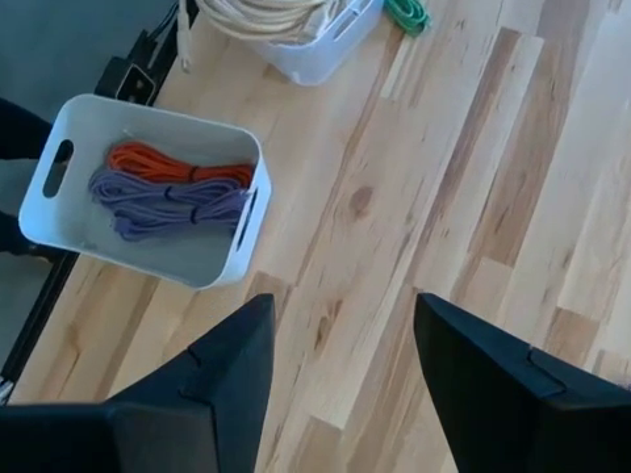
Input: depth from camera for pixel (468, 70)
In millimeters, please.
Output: Roughly 432 millimeters.
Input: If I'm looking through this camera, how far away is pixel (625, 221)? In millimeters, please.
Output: Roughly 387 millimeters.
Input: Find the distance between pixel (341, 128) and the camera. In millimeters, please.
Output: Roughly 436 millimeters.
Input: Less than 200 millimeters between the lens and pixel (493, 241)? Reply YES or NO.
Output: NO.
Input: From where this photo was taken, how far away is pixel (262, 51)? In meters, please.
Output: Roughly 0.414 meters.
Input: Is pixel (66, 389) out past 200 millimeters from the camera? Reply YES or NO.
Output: YES.
